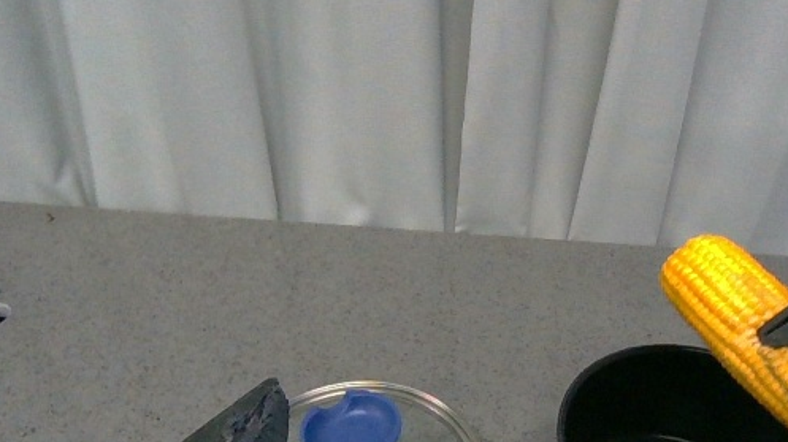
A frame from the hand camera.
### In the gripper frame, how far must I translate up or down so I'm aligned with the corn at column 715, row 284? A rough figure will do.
Go 9 centimetres down.

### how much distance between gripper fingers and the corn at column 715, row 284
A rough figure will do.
Around 25 centimetres to the corn at column 715, row 284.

